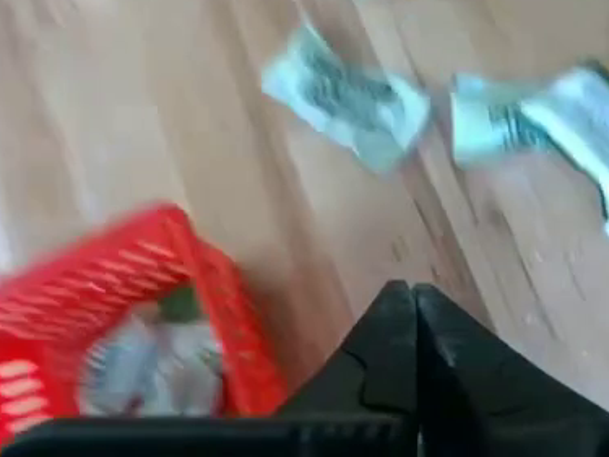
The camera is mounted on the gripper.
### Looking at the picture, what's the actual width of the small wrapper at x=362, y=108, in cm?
About 2.8 centimetres across.

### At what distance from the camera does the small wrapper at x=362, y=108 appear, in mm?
Estimated at 190 millimetres.

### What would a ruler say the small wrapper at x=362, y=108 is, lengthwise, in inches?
around 2.3 inches

